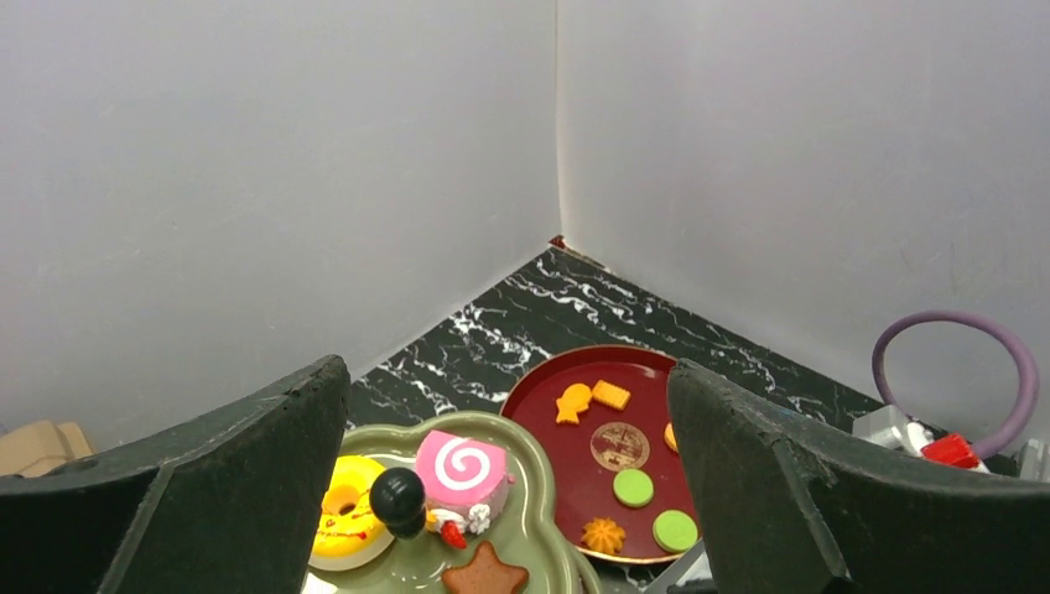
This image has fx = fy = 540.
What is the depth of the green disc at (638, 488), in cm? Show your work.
Actual span ≈ 4.5 cm
Opposite edges: (613, 488), (653, 488)
Span in the image = 653 − 613 = 40 px
Distance from the camera = focal length × actual span ÷ span in the image = 540 × 4.5 ÷ 40 = 60.8 cm
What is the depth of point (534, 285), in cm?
90.5
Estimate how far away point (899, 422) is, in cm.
27.8
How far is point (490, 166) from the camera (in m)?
0.817
